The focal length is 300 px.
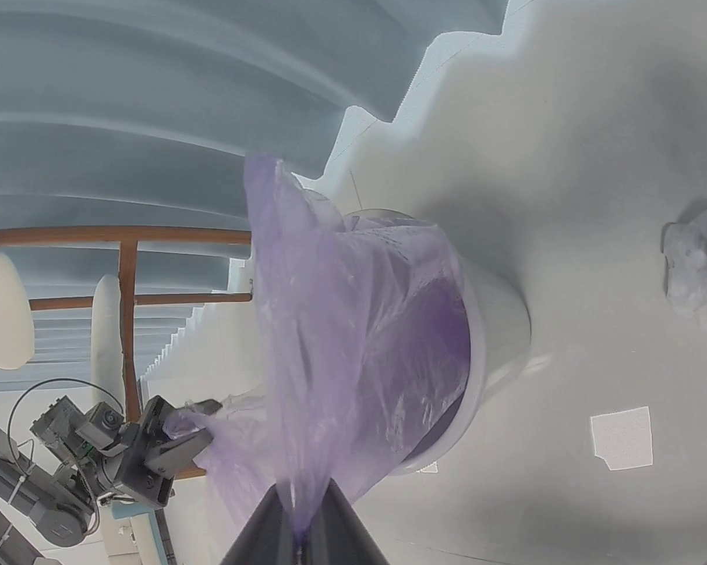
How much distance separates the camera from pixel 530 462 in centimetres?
33.4

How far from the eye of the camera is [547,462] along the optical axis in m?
0.319

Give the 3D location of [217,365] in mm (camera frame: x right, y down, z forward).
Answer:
(-553, 332, 1122)

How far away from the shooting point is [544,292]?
360mm

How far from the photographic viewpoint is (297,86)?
1.646ft

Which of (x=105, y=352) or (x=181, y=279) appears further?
(x=181, y=279)

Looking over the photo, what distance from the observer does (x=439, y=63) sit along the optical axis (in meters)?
0.479

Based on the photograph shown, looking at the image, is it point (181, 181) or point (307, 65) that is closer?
point (307, 65)

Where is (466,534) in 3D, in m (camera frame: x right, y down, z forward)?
(0.194, 0.383, 0.367)

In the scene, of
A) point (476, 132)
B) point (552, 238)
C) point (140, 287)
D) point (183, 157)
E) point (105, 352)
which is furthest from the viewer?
point (140, 287)

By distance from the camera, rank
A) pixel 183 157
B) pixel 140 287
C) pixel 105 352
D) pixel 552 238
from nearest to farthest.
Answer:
pixel 105 352 < pixel 552 238 < pixel 183 157 < pixel 140 287

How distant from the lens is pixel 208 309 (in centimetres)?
120.9

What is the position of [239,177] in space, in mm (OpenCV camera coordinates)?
(-246, -239, 632)

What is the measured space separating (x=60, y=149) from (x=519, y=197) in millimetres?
742

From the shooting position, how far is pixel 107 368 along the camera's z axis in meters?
0.289

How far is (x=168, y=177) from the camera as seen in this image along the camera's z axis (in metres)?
0.530

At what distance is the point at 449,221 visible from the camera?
0.465 m

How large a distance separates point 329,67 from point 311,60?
0.032 metres

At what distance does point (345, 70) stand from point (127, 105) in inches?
12.64

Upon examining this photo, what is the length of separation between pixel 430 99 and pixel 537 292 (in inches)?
14.38

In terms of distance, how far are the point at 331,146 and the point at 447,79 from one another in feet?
0.838

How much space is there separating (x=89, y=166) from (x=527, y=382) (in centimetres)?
79.0

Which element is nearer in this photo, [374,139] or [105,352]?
[105,352]
